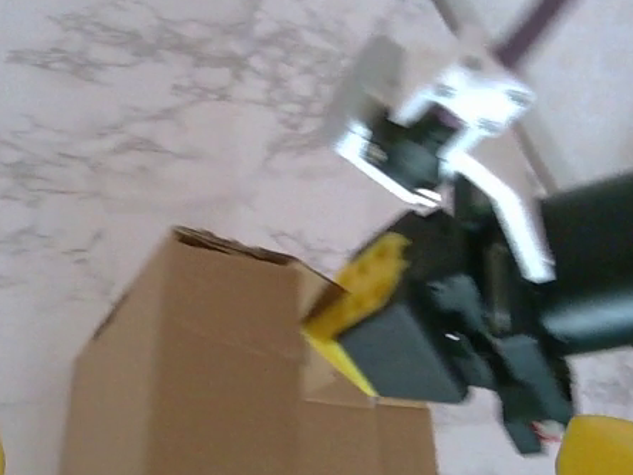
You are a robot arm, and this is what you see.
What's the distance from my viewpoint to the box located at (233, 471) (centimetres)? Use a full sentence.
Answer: The box located at (233, 471) appears at a camera distance of 16.4 centimetres.
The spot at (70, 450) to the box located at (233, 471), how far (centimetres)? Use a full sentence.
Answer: In the real scene, the spot at (70, 450) and the box located at (233, 471) are separated by 13.6 centimetres, point to point.
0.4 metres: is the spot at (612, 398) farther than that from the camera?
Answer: yep
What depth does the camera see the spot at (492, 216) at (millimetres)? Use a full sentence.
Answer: From where the picture was taken, the spot at (492, 216) is about 195 millimetres away.
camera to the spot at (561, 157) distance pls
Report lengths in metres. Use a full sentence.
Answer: Measured from the camera, the spot at (561, 157) is 0.731 metres away.
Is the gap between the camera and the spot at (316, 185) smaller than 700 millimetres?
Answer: yep
